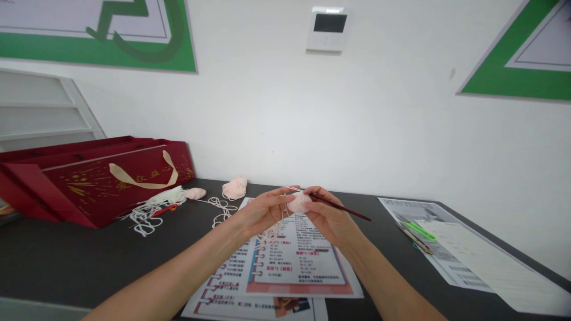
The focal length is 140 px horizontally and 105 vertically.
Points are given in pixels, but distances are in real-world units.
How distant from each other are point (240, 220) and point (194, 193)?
31.1 cm

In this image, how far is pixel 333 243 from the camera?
212 mm

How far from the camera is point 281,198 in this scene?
227mm

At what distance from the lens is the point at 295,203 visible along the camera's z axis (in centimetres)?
22.6

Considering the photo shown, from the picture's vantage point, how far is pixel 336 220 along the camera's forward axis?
0.640 feet

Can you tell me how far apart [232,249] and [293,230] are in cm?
19.7

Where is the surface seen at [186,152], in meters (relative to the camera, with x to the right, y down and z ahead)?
(-0.357, -0.035, 0.508)

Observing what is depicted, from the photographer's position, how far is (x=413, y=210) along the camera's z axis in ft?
1.597

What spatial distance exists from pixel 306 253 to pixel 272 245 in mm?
79

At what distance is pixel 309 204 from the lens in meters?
0.215

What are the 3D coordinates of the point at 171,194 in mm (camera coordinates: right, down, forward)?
(-354, 150, 437)

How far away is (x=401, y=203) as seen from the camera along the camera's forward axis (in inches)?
20.65

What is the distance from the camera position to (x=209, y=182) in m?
0.704

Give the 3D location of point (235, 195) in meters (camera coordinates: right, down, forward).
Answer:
(-0.156, 0.156, 0.452)

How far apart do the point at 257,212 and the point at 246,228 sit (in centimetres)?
3.3

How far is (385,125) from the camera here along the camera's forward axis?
0.850 m

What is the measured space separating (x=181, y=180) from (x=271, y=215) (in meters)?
0.471
